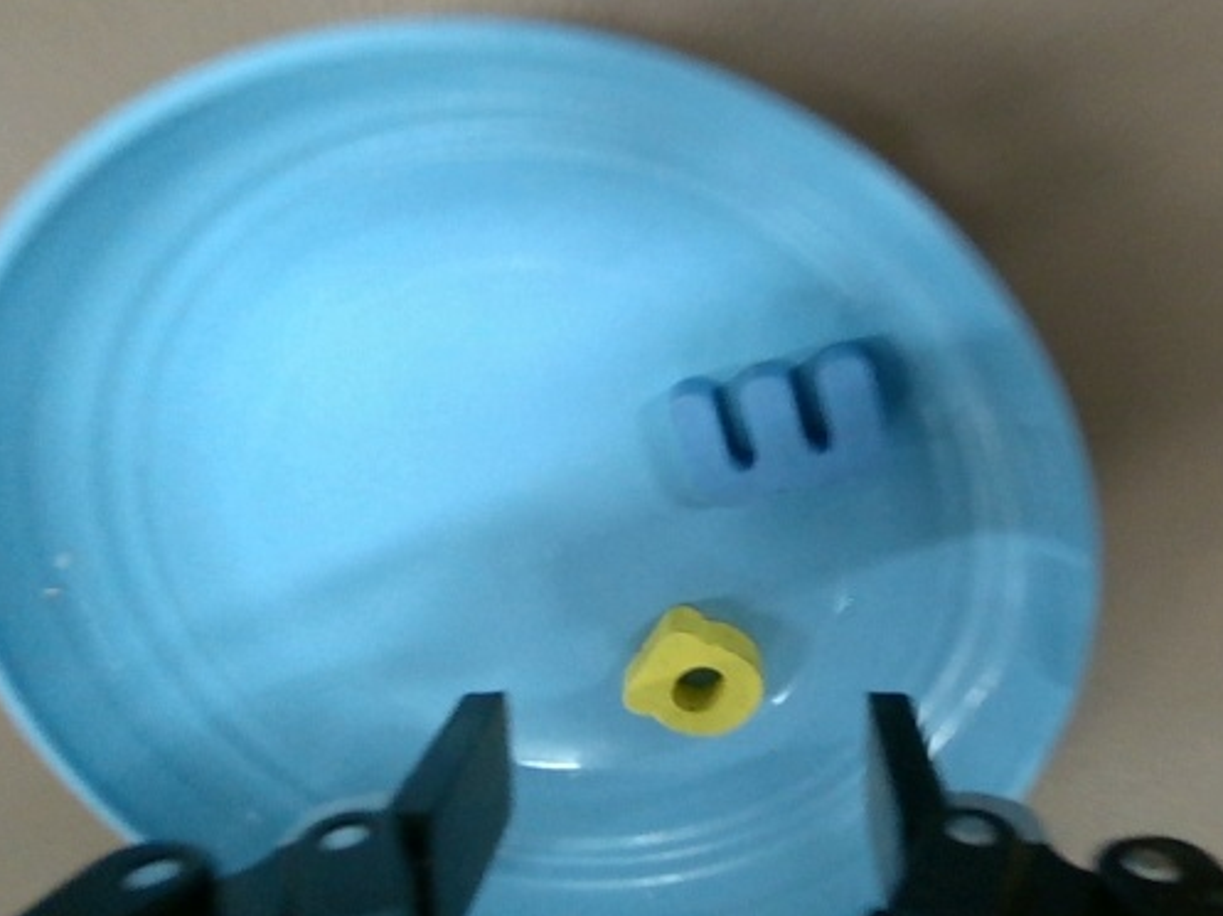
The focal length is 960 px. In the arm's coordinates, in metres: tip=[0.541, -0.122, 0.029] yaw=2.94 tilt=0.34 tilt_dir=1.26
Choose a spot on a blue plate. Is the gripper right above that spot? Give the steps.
Blue plate: at (247, 414)
Where the gripper would land: (696, 652)
Error right in the image: about -0.080 m
Error up in the image: about 0.049 m
Image right, in the arm's axes = (cos(yaw), sin(yaw)) = (cos(2.94), sin(2.94)) = (-0.980, 0.200)
Image up, in the arm's axes = (-sin(yaw), cos(yaw)) = (-0.200, -0.980)
Move = error right * image right + error up * image up = -0.080 * (-0.980, 0.200) + 0.049 * (-0.200, -0.980) = (0.069, -0.064) m
Target = tip + move = (0.541, -0.122) + (0.069, -0.064) = (0.610, -0.186) m
Length of the move = sqrt(0.069^2 + (-0.064)^2) = 0.094 m
Lined up (within 0.02 m)? 0.094 >= 0.02, so no
